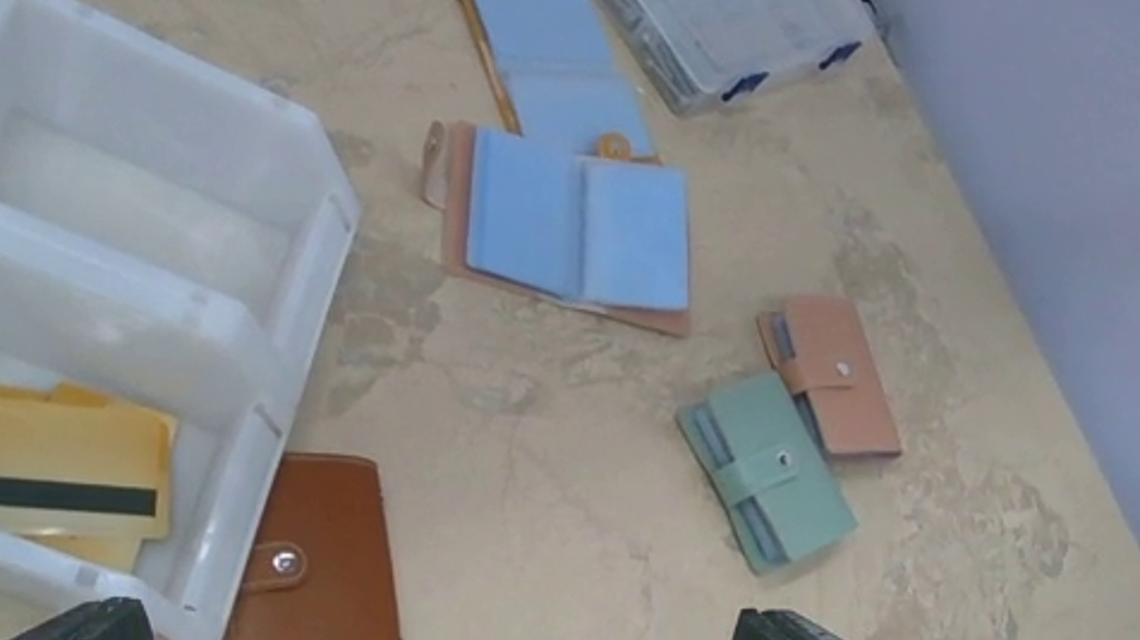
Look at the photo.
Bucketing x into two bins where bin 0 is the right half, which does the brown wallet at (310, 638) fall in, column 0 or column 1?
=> Column 1.
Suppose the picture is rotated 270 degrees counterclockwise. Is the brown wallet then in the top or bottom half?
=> Top.
